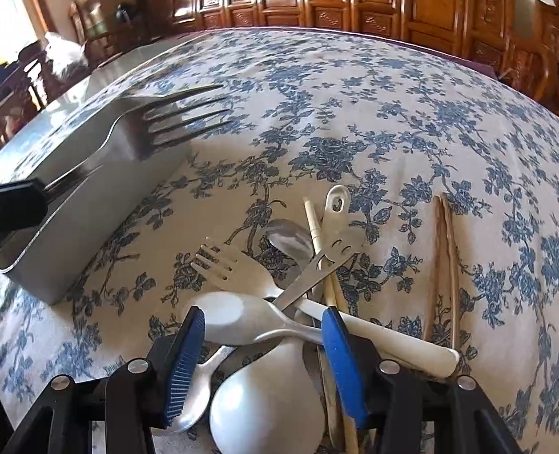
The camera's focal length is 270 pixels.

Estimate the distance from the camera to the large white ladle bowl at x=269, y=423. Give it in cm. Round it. 9 cm
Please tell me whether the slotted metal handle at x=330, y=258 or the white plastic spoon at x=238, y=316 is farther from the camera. the slotted metal handle
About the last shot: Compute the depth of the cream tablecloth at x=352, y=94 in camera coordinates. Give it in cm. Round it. 30 cm
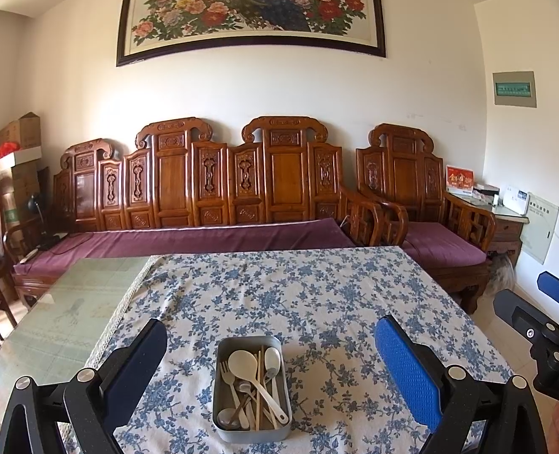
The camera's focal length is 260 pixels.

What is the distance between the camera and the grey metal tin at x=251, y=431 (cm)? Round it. 28 cm
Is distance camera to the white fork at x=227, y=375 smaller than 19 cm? no
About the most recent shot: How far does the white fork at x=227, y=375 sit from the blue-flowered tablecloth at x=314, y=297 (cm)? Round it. 34 cm
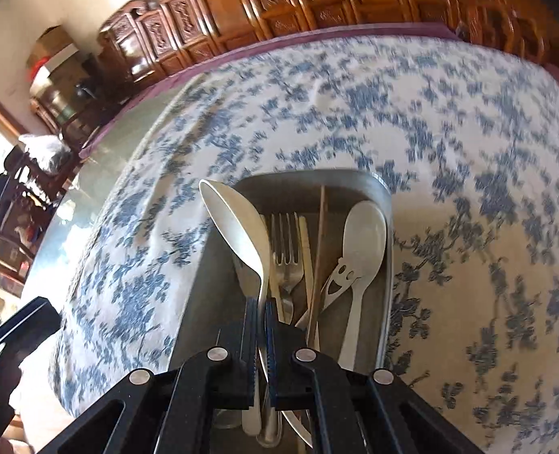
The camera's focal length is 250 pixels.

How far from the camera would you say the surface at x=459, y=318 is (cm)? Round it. 13 cm
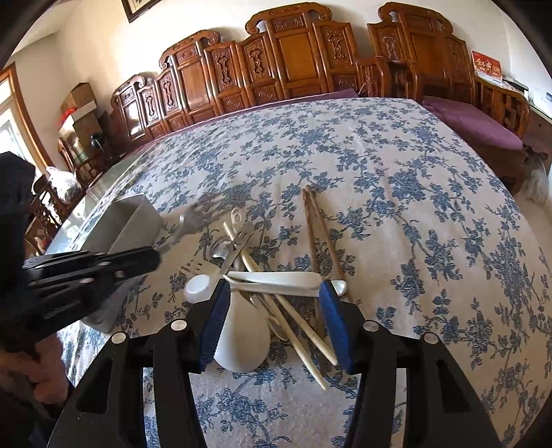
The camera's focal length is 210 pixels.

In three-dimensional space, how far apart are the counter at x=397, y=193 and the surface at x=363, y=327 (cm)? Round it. 20 cm
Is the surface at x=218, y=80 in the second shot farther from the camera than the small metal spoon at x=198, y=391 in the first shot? yes
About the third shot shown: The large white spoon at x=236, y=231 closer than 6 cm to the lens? no
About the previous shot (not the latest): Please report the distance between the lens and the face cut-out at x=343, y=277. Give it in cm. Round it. 16 cm
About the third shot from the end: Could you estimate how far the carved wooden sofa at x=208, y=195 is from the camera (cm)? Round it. 153 cm
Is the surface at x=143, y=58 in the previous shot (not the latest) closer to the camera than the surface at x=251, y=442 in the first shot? no
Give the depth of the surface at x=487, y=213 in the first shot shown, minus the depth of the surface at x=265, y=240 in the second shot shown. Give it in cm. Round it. -114 cm
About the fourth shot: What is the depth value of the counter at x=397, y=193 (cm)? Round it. 22 cm
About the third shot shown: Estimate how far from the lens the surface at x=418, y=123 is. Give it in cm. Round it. 24 cm
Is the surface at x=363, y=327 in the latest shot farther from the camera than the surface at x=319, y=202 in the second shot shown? no
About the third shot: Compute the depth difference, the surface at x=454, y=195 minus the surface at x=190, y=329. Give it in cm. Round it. 4 cm
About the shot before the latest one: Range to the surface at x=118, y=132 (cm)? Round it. 60 cm
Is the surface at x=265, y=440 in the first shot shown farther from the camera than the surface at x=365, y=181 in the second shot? no
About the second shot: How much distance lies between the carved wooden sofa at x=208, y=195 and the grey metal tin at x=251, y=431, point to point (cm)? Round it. 140 cm
